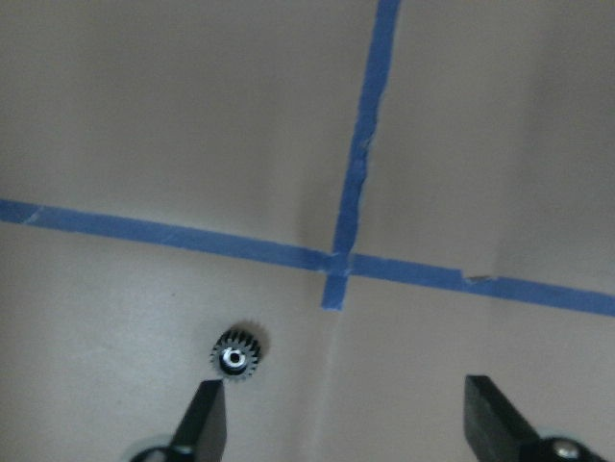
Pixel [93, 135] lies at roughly 19 centimetres from the camera.
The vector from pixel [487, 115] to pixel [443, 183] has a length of 3 centimetres.
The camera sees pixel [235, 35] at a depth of 18 centimetres.
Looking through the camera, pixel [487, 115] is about 19 centimetres away.
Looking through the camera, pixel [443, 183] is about 19 centimetres away.
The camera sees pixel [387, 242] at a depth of 20 centimetres.
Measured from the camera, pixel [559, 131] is 19 centimetres away.
